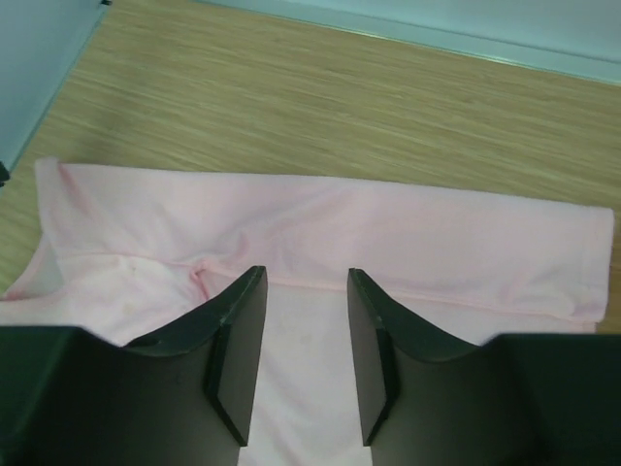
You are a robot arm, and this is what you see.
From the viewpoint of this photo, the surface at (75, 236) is 0.436 meters away.
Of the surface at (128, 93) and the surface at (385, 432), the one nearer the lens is the surface at (385, 432).
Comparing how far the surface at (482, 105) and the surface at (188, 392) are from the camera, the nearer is the surface at (188, 392).
